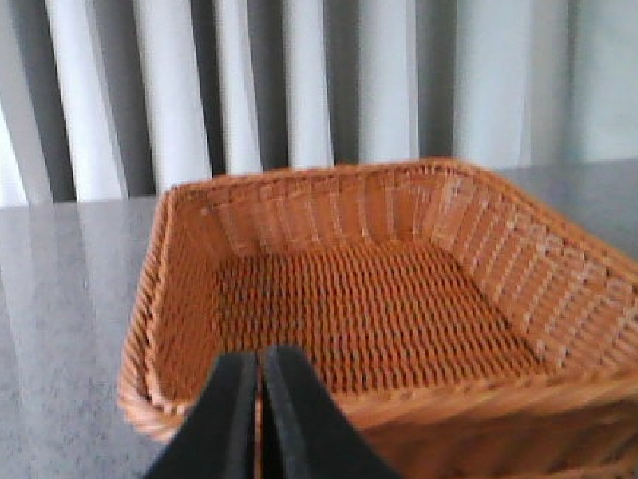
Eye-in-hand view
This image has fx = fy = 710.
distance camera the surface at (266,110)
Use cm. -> 75.2 cm.
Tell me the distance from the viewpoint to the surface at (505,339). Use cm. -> About 40.4 cm from the camera.
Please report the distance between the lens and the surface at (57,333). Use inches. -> Its depth is about 17.8 in.
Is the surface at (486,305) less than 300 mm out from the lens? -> no
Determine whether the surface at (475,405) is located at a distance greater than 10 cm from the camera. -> yes
